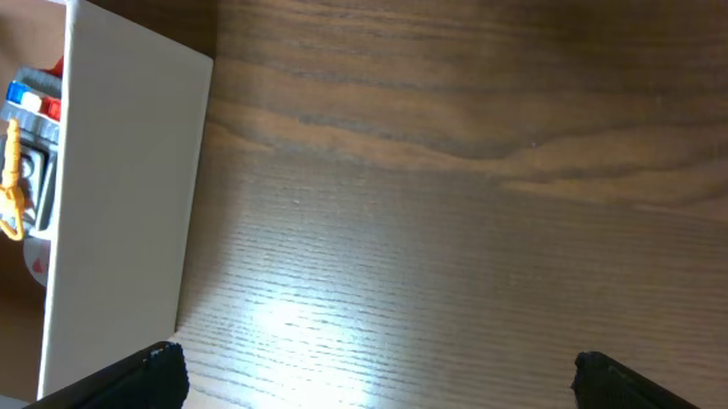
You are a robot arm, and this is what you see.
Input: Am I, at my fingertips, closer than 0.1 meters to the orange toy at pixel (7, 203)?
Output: No
